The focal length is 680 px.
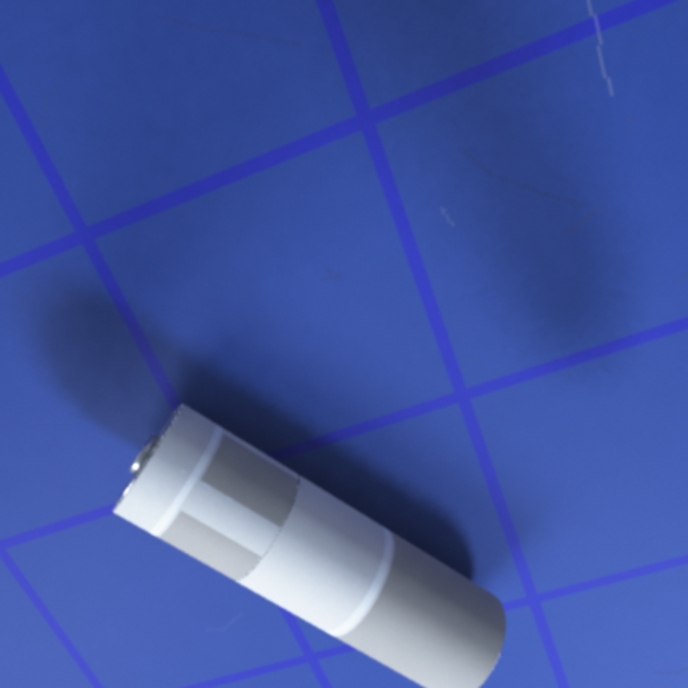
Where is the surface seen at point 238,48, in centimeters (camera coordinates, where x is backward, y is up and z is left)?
(-10.0, 4.2, 1.5)

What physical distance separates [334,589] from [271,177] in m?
0.07

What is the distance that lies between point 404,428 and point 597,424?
3.4 cm

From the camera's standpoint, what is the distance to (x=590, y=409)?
12.0cm

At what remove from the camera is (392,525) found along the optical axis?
130 millimetres

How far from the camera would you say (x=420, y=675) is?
117mm

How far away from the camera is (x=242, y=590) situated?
5.38 inches

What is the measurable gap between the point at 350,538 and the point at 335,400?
24 millimetres

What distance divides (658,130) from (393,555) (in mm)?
79

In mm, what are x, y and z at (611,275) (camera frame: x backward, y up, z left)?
(-111, 11, -43)

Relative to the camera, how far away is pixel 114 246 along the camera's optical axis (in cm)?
11.2

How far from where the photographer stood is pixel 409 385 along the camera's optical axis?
11.9 cm

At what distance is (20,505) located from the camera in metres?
0.13

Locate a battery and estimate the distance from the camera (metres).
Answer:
(313, 555), 0.109 metres

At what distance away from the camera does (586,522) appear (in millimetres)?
128
